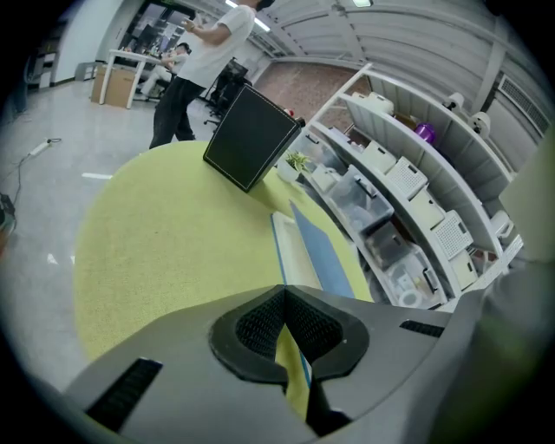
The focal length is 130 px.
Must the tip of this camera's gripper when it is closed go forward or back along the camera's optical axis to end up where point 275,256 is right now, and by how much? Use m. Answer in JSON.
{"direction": "forward", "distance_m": 0.041}

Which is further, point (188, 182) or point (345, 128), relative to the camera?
point (345, 128)

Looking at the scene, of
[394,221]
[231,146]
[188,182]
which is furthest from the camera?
[394,221]

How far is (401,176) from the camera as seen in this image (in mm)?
730

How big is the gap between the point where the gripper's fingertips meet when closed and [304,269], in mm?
59

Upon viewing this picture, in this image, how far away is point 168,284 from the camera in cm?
6.5

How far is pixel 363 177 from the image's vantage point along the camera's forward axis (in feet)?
2.599

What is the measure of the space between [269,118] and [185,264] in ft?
0.563

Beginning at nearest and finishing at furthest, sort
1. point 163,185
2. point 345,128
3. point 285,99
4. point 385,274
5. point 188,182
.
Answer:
point 163,185
point 188,182
point 385,274
point 345,128
point 285,99

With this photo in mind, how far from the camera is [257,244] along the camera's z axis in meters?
0.145

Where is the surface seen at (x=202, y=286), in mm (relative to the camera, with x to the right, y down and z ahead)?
(-57, 47, 81)

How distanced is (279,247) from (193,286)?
0.342 feet

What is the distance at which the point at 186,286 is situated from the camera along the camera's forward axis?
7.3cm

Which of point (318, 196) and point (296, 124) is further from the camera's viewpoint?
point (318, 196)

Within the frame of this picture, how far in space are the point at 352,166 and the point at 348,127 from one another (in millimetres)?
1153

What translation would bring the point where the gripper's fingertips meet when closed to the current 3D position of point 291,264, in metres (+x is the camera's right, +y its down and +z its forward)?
(0.004, -0.001, 0.045)

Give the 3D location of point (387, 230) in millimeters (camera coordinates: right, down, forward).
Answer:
(699, 59, 738)

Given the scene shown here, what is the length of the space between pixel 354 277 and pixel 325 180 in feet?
2.977

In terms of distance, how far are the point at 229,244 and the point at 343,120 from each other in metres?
2.331

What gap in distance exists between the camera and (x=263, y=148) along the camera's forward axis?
0.152 m

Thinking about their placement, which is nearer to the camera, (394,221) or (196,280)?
(196,280)

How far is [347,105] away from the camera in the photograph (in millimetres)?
1052

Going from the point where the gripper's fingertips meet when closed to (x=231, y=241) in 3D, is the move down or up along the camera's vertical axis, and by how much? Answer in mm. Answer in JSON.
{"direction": "up", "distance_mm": 33}

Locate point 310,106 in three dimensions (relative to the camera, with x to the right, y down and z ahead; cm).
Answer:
(53.2, -213.2, 193.9)

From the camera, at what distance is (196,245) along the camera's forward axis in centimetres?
9.6

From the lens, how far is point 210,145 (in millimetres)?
156

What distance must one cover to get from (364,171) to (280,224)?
1.165 m
